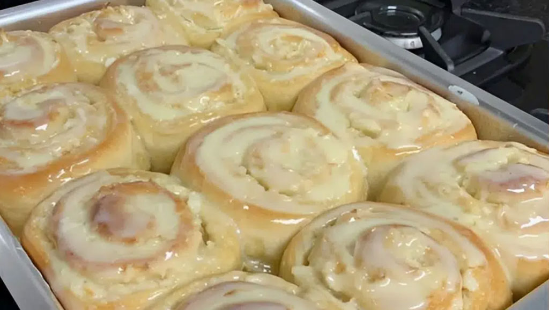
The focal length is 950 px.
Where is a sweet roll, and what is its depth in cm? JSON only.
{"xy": [270, 177], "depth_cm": 38.8}
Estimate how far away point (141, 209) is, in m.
0.367
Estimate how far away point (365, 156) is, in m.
0.419
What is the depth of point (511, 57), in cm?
53.9
